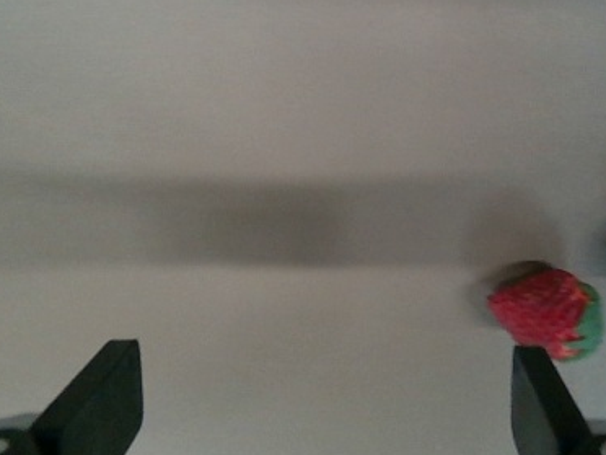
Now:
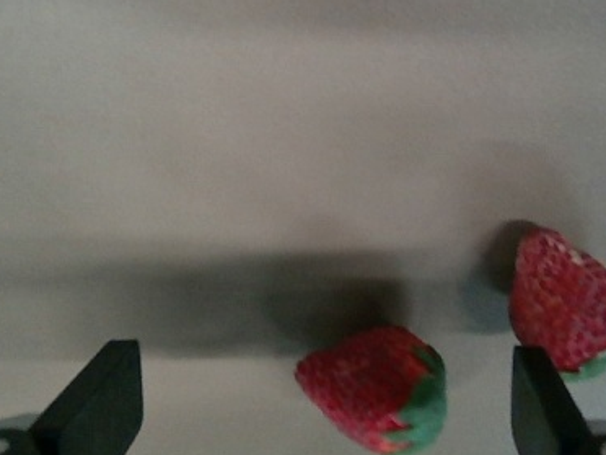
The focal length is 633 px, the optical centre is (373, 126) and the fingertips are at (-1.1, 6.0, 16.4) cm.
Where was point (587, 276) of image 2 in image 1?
out of view
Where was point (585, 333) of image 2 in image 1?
out of view
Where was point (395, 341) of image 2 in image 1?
[565, 281]
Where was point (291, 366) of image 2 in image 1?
[478, 301]
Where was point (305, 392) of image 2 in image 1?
[499, 316]
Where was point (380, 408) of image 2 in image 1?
[559, 325]
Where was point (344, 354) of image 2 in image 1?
[528, 289]
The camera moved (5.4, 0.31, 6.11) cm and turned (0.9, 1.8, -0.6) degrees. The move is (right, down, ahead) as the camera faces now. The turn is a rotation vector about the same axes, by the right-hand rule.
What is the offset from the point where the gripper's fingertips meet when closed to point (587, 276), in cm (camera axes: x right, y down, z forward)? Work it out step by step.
Same point in image 1: out of view, so can't triangulate
Depth ≈ 15.3 cm
Right of the camera = (x − centre x) × depth ÷ focal length = (587 − 373) × 15.3 ÷ 633 = 5.2 cm
Down from the camera = (y − centre y) × depth ÷ focal length = (276 − 126) × 15.3 ÷ 633 = 3.6 cm
Offset = (right, down, depth) − fingertips = (5.2, 3.6, 15.3) − (-1.1, 6.0, 16.4) = (6.3, -2.4, -1.1) cm
Between the fingers? no
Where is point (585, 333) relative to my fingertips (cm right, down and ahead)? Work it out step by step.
Same point in image 1: out of view, so can't triangulate
Depth ≈ 14.7 cm
Right of the camera = (x − centre x) × depth ÷ focal length = (585 − 373) × 14.7 ÷ 633 = 4.9 cm
Down from the camera = (y − centre y) × depth ÷ focal length = (333 − 126) × 14.7 ÷ 633 = 4.8 cm
Offset = (right, down, depth) − fingertips = (4.9, 4.8, 14.7) − (-1.1, 6.0, 16.4) = (6.0, -1.2, -1.7) cm
Between the fingers? no
